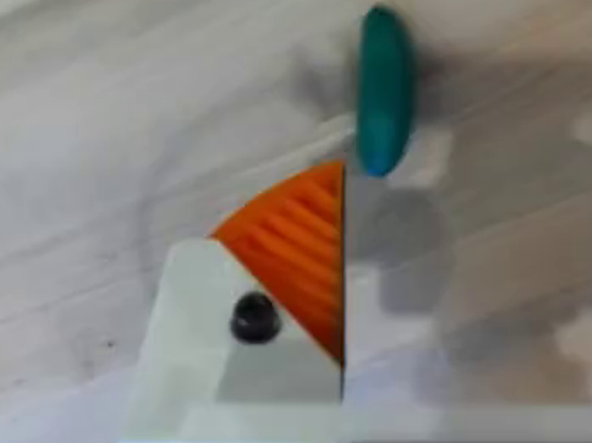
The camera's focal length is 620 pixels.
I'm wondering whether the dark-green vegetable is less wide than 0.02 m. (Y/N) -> N
